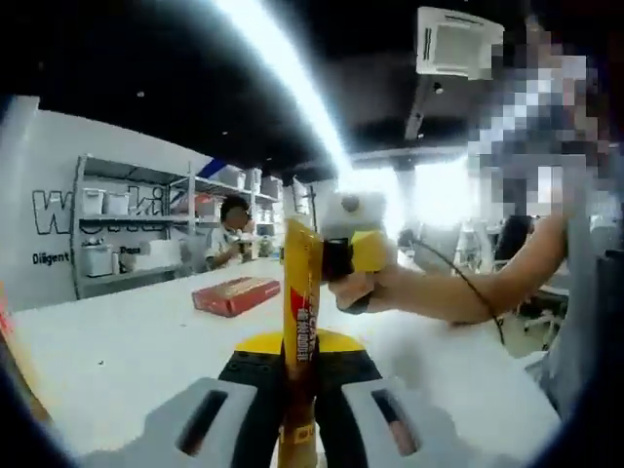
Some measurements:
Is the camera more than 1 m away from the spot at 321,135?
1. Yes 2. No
1.
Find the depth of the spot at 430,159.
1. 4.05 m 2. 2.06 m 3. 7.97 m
1.
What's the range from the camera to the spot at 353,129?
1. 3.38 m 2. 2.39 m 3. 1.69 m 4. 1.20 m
1.
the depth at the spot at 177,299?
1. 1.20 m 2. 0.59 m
2.
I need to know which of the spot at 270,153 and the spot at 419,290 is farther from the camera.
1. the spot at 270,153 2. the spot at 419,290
1.
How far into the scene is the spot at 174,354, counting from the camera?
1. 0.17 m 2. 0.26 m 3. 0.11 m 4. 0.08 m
2.
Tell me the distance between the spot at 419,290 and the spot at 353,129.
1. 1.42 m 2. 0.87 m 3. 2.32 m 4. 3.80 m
4.
